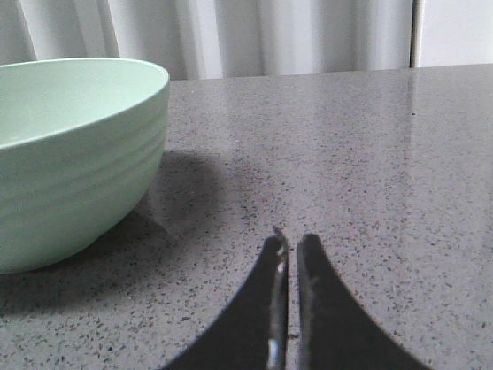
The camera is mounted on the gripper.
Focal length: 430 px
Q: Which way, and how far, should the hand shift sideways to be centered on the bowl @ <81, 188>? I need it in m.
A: left by 0.100
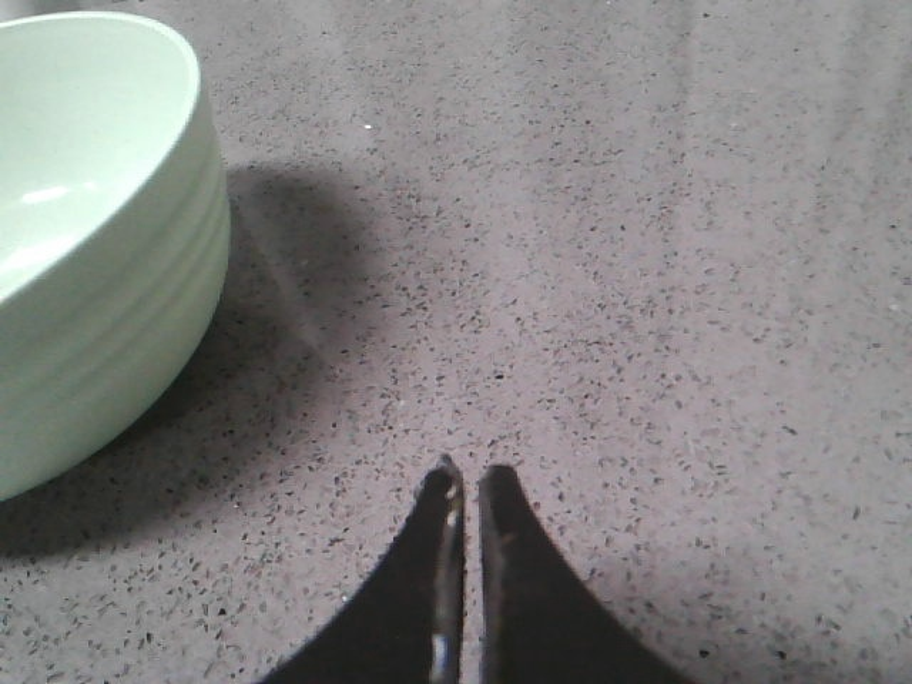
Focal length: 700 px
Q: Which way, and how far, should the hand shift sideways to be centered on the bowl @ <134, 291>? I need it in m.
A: left by 0.084
